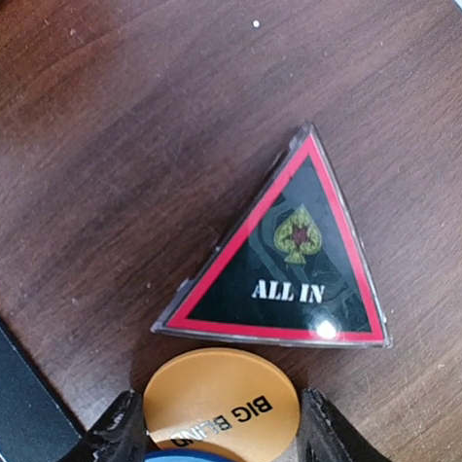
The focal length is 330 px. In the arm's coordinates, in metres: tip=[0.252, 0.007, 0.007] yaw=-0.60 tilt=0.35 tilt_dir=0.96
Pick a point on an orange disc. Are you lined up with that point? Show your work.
Orange disc: pixel (225, 403)
Spot straight below the gripper: (220, 408)
Offset right in the image ≈ 0.001 m
Offset up in the image ≈ 0.007 m
Image right, in the arm's axes = (cos(yaw), sin(yaw)) = (cos(-0.60), sin(-0.60)) = (0.825, -0.565)
Image up, in the arm's axes = (-sin(yaw), cos(yaw)) = (0.565, 0.825)
Move = offset right × image right + offset up × image up = 0.001 × (0.825, -0.565) + 0.007 × (0.565, 0.825) = (0.005, 0.005) m
Target = tip + move = (0.252, 0.007) + (0.005, 0.005) = (0.257, 0.012) m
Length of the move = √(0.005² + 0.005²) = 0.007 m
Lined up (within 0.02 m)? 0.007 < 0.02, so yes
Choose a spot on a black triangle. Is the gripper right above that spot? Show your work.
Black triangle: pixel (287, 281)
Spot straight below the gripper: (220, 408)
Offset right in the image ≈ 0.017 m
Offset up in the image ≈ 0.042 m
Image right, in the arm's axes = (cos(yaw), sin(yaw)) = (cos(-0.60), sin(-0.60)) = (0.825, -0.565)
Image up, in the arm's axes = (-sin(yaw), cos(yaw)) = (0.565, 0.825)
Move = offset right × image right + offset up × image up = 0.017 × (0.825, -0.565) + 0.042 × (0.565, 0.825) = (0.038, 0.025) m
Target = tip + move = (0.252, 0.007) + (0.038, 0.025) = (0.290, 0.032) m
Length of the move = √(0.038² + 0.025²) = 0.045 m
Lined up (within 0.02 m)? 0.045 ≥ 0.02, so no
